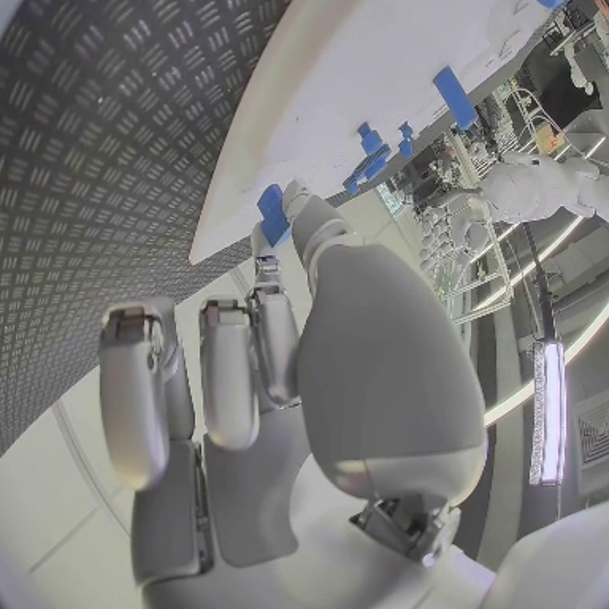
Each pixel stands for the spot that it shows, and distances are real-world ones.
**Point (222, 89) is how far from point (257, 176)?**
The estimated distance from point (222, 89) to point (257, 176) is 6.3 cm.

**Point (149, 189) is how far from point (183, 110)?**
The estimated distance from point (149, 189) to point (183, 110) is 3.6 cm.

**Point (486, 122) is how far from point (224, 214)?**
The estimated distance from point (486, 122) to point (224, 214) is 97.0 cm.

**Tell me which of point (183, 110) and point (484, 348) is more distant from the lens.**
When point (183, 110) and point (484, 348) are compared by camera distance, the farther is point (484, 348).

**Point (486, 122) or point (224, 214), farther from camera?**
Of point (486, 122) and point (224, 214), the one farther from the camera is point (486, 122).

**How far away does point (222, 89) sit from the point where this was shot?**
The distance between the lens and point (222, 89) is 6.0 cm.

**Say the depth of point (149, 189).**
The scene depth at point (149, 189) is 7.7 cm.

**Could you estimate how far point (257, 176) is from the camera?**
Seen from the camera, point (257, 176) lies at a depth of 12.4 cm.

